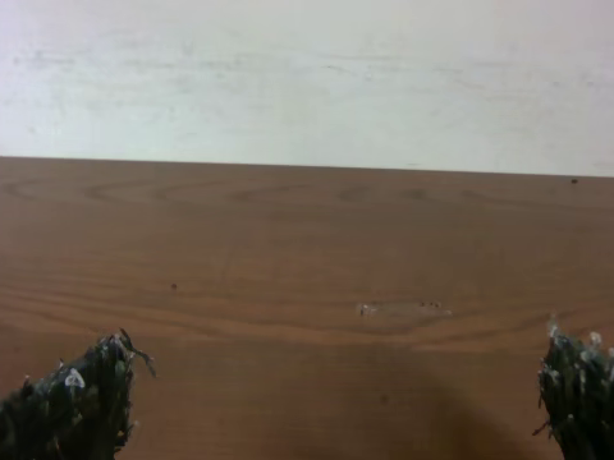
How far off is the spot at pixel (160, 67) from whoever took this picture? Approx. 565 mm.
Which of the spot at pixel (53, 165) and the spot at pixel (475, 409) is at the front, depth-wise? The spot at pixel (475, 409).
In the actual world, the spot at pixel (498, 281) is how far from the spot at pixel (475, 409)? Approx. 151 mm.
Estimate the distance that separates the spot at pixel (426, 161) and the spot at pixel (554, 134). Approx. 178 mm.
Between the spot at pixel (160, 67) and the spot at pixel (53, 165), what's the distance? Approx. 222 mm.
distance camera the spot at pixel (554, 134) Approx. 560 mm.
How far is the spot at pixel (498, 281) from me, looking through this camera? Approx. 385 mm.
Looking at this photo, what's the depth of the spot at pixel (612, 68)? Approx. 513 mm.
